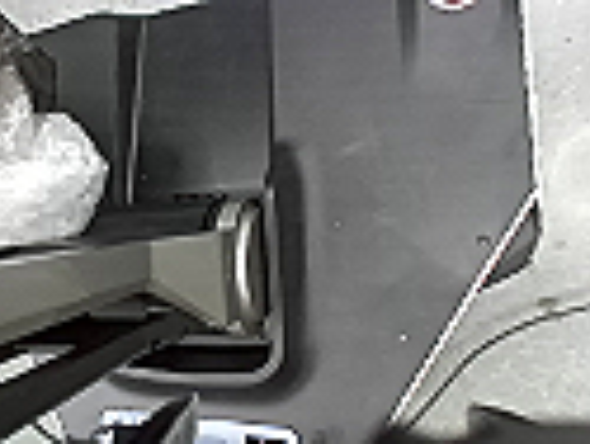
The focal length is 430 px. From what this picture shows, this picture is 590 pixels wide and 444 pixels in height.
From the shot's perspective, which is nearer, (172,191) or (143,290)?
(143,290)

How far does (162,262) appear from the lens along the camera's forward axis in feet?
0.885

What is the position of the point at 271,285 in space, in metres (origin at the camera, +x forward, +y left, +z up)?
(0.434, 0.024, -0.065)

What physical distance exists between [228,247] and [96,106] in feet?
1.097

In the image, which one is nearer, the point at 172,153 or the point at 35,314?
the point at 35,314

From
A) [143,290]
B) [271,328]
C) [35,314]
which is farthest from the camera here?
[271,328]

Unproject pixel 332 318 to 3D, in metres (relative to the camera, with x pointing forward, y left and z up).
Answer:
(0.460, -0.040, -0.104)

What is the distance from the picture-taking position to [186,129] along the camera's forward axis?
0.550 meters

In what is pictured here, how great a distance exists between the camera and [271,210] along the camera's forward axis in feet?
1.397

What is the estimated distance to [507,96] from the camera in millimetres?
437

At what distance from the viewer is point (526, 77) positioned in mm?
422

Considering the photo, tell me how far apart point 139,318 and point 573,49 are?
0.687m

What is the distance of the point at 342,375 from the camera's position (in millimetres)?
455

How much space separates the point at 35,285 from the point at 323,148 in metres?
0.352

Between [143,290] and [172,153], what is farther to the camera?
[172,153]

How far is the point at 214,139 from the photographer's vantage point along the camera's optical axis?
54.2 centimetres

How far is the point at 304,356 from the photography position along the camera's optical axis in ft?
1.523

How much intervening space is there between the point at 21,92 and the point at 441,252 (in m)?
0.402

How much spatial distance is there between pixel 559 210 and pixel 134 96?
62.8cm

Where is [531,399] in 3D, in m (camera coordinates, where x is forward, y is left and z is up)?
(0.639, -0.342, -0.258)

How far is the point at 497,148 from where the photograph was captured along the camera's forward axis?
1.436 feet

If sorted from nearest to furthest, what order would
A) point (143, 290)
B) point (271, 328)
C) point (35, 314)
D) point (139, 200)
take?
point (35, 314) → point (143, 290) → point (271, 328) → point (139, 200)
